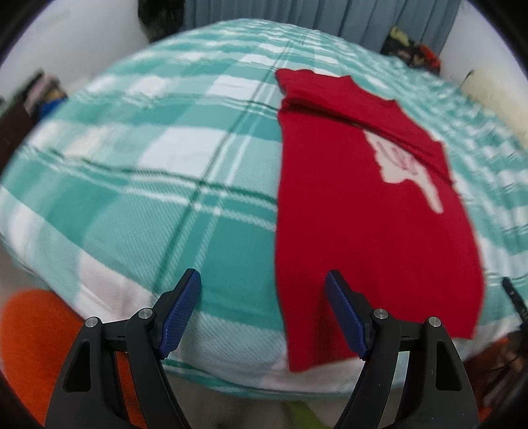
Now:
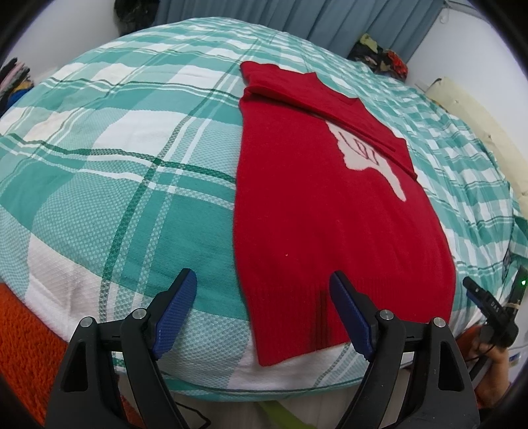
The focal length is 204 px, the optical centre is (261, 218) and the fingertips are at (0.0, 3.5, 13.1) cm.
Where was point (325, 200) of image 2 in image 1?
[362, 218]
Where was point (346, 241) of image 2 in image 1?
[380, 259]
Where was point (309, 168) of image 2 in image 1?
[347, 185]
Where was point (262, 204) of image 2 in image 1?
[302, 224]
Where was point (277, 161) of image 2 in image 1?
[317, 179]
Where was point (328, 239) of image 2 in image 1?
[362, 258]
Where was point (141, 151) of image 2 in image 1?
[185, 172]
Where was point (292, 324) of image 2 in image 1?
[323, 336]
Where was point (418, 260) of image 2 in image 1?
[451, 275]
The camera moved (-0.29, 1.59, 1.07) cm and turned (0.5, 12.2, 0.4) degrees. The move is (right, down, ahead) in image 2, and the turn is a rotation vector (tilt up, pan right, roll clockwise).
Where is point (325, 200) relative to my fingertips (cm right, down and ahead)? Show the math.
Match in image 1: (362, 218)
Lens distortion: small
With the camera's turn undone = (362, 218) rotated by (-0.5, -12.2, -0.4) degrees = (312, 219)
Shift in y = 219 - 200 = 19 px
Pixels from centre = 219 - 218 = 1 px
Depth = (focal length * move down - pixels from centre * move ahead) / shift = (204 * 1.59 - 1 * 1.07) / 19 = (324.36 - 1.07) / 19 = 323.29 / 19 = 17.0 cm
Right of the camera: about 5.6 cm
Down from the camera: about -1.6 cm
From the fingertips = (right, down, depth) - fingertips = (5.6, -1.6, 17.0) - (0.0, 3.5, 13.1) = (5.6, -5.1, 3.9) cm
Is that point where the fingertips would close? no
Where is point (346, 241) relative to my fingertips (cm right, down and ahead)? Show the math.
Match in image 1: (380, 259)
Lens distortion: too large to triangulate
Estimated depth: about 14.8 cm
Right of the camera: about 6.6 cm
Down from the camera: about 1.7 cm
From the fingertips = (right, down, depth) - fingertips = (6.6, 1.7, 14.8) - (0.0, 3.5, 13.1) = (6.6, -1.8, 1.7) cm
Is that point where the fingertips would close? no
